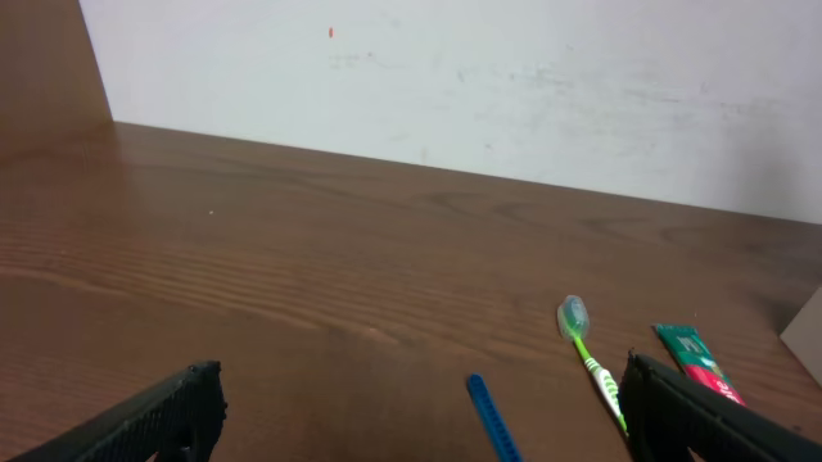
How far across, left or right, is the toothbrush at pixel <572, 315> from the jaws?
That's 13.0 cm right.

is the gripper right of the toothpaste at pixel <681, 339>
no

Compute the distance along the gripper's forward axis from the finger tips to the toothbrush at pixel <572, 315>.
Around 20.7 cm forward.

